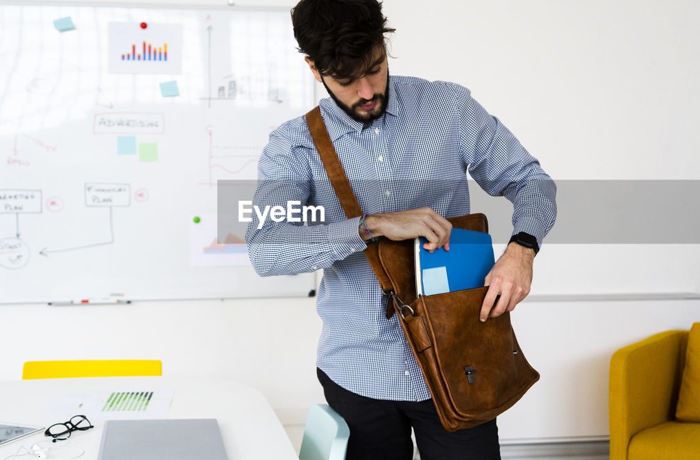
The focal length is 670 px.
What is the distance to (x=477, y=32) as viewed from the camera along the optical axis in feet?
9.39

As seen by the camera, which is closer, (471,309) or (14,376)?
(471,309)

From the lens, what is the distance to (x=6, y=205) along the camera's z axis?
2.62m

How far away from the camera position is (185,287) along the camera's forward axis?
2731 millimetres

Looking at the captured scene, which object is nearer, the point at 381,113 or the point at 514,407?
the point at 381,113

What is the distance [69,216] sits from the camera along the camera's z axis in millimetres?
2659

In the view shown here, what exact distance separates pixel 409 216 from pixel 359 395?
1.44 ft

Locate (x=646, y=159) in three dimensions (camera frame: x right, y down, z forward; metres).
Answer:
(1.32, -0.31, 2.98)

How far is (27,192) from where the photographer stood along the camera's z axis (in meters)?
2.63

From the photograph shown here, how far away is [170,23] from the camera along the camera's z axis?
2.68m

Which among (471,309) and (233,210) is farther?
(233,210)

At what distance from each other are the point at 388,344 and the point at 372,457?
26cm

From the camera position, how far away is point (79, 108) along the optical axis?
264cm

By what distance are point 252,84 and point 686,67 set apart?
1.93 meters

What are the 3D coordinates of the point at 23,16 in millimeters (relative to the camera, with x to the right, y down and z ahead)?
(-1288, -842, 2601)

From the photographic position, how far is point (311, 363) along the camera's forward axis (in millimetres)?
2853

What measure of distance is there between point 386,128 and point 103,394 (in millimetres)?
984

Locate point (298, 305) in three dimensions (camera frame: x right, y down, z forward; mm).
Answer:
(-216, 318, 2818)

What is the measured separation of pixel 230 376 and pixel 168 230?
2.16ft

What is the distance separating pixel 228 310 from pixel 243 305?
0.21 ft

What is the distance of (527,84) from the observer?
2.89 metres
